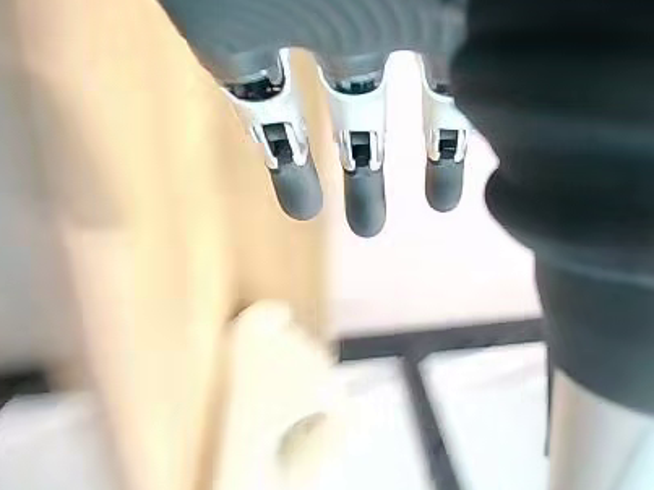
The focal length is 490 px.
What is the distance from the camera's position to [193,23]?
0.257 ft

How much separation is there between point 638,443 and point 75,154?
13.3 centimetres

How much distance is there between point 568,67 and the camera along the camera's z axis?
0.048m

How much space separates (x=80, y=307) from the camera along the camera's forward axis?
0.141 m

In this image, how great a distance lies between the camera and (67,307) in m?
0.142

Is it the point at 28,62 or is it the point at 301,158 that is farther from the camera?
the point at 301,158

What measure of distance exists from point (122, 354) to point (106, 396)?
0.043 feet

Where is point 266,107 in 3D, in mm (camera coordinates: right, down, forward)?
(-13, -31, 118)

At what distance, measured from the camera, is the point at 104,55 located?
0.139 m

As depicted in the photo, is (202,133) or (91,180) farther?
(202,133)

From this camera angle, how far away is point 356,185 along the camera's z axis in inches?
6.18

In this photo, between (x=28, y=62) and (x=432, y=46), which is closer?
(x=432, y=46)

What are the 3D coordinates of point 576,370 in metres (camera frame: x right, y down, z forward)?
(0.034, 0.017, 0.062)

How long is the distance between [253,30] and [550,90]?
0.046 metres

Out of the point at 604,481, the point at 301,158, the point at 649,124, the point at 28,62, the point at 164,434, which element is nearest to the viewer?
the point at 649,124

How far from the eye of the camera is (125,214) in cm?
15.3

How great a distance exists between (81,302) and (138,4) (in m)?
0.090

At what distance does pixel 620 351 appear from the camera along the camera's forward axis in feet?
0.182

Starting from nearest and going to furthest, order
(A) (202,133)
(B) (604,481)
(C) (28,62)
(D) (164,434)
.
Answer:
(B) (604,481) → (C) (28,62) → (D) (164,434) → (A) (202,133)

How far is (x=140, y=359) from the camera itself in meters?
0.170

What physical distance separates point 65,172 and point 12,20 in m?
0.033

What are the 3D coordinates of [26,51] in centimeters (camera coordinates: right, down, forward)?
(-6.1, -4.0, 11.8)
